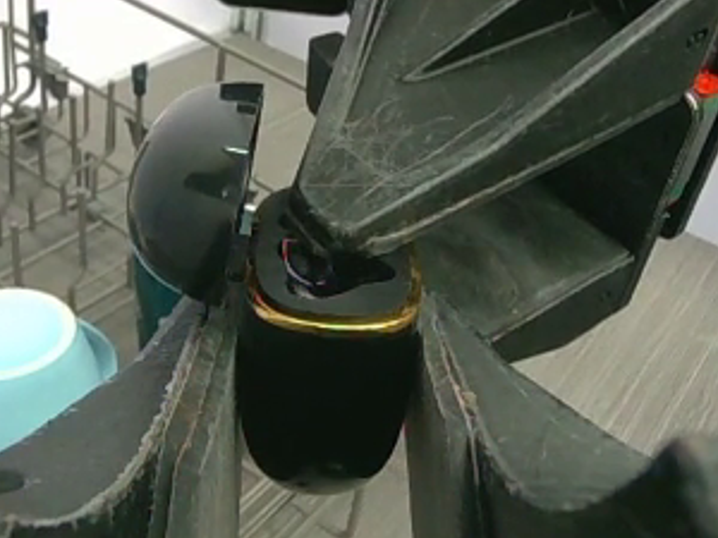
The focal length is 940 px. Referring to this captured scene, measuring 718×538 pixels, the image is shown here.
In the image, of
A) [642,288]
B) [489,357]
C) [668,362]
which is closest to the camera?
[489,357]

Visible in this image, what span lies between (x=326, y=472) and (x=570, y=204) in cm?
9.1

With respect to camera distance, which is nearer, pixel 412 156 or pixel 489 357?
pixel 489 357

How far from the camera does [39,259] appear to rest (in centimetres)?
61.2

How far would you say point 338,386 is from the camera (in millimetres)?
122

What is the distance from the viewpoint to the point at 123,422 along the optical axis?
0.090 meters

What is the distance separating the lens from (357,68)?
0.475 feet

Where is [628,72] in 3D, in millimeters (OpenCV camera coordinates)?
(42, -30, 144)

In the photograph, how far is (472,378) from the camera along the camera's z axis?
0.103m

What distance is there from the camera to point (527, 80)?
14.9cm

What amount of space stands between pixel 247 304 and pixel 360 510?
1.308 ft

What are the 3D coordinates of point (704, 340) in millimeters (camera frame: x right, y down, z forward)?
(240, 49, 659)

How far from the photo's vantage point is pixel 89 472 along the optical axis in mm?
77

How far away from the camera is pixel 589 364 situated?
2.038 ft

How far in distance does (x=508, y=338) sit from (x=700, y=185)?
57 mm

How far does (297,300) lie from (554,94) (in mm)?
52

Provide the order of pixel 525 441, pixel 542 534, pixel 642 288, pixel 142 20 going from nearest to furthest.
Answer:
pixel 542 534
pixel 525 441
pixel 642 288
pixel 142 20

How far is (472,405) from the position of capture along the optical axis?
95mm

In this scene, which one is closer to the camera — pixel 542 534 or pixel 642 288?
pixel 542 534

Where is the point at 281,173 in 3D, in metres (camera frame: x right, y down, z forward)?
(-0.063, -0.078, 0.753)

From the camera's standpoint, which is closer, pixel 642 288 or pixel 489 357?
pixel 489 357

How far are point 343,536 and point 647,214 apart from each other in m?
0.343

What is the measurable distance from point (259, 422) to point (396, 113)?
4.9 cm
